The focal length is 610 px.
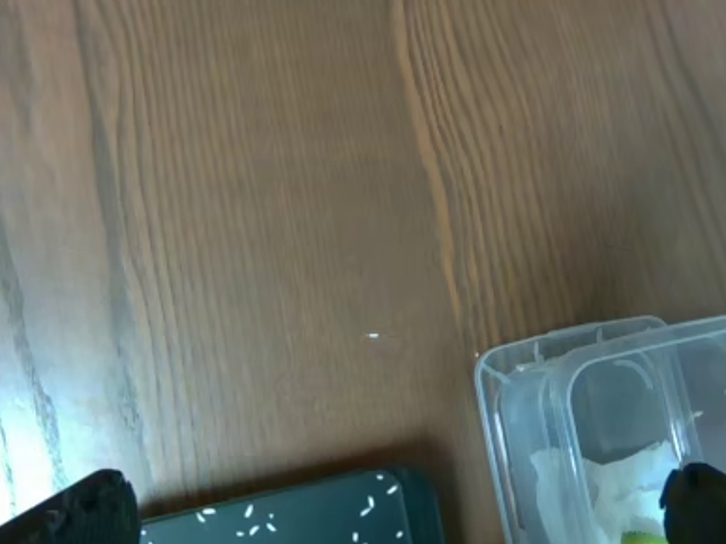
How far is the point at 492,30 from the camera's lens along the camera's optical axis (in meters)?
0.432

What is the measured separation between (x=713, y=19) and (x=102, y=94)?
0.455m

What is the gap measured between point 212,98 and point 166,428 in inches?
7.93

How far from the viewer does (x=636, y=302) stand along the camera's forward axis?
1.355ft

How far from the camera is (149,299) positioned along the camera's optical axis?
360 mm

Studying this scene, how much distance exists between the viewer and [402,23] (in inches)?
16.52

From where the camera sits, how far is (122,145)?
37.3 centimetres

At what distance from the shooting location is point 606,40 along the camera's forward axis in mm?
448

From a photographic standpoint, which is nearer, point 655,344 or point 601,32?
point 655,344

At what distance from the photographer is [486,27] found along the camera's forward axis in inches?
16.97

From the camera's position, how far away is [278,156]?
38.8cm

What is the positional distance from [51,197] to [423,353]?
0.779ft

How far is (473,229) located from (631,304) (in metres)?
0.124

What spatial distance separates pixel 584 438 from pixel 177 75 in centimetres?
34.2

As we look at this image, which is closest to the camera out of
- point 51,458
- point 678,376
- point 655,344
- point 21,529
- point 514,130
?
point 21,529

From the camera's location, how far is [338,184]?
391 millimetres

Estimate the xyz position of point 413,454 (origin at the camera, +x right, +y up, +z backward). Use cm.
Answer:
(3.1, -11.2, -36.9)

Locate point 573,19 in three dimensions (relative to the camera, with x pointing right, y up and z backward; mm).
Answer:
(156, 187, -446)

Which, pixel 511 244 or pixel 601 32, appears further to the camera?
pixel 601 32

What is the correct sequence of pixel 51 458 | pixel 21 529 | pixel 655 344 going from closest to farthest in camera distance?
pixel 21 529 < pixel 655 344 < pixel 51 458

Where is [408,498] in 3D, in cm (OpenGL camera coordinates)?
(2.7, -13.5, -36.0)

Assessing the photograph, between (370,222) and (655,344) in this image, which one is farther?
(370,222)

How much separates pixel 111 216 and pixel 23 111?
8.0 centimetres
